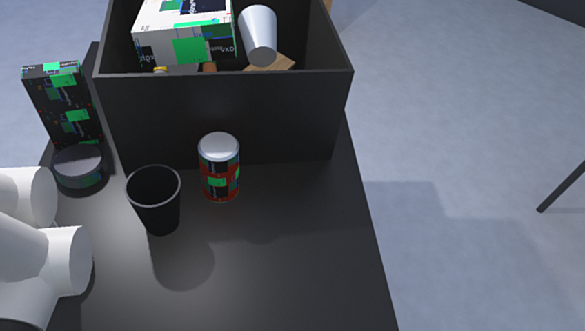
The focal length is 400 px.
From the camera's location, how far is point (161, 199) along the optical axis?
2.238ft

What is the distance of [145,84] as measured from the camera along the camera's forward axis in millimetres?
600

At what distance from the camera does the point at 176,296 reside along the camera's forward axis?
23.72 inches

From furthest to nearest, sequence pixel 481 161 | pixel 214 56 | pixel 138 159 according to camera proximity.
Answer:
1. pixel 481 161
2. pixel 138 159
3. pixel 214 56

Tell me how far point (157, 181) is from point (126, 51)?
1.046 ft

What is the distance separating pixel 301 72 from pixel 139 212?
0.33 meters

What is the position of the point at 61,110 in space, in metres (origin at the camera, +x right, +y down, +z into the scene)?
(-0.406, -0.096, 0.701)

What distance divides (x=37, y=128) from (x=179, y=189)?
4.502ft

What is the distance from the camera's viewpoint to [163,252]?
0.65 metres

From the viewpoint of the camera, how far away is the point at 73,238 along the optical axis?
429 mm

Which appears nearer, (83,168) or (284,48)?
(83,168)

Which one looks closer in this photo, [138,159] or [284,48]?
[138,159]

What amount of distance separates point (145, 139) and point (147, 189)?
91 mm

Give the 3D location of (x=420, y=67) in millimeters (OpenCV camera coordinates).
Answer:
(715, -545, 2226)

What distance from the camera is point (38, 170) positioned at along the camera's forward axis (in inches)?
18.45

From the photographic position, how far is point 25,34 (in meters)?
2.05

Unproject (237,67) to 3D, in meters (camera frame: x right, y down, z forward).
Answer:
(-0.131, -0.235, 0.954)

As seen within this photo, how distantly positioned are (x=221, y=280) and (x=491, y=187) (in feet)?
4.71

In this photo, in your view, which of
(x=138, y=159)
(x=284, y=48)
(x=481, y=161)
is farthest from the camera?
(x=481, y=161)

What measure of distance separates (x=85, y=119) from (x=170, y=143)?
17.3cm

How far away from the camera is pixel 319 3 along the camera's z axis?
79.5 centimetres

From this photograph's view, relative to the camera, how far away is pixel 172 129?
679 mm
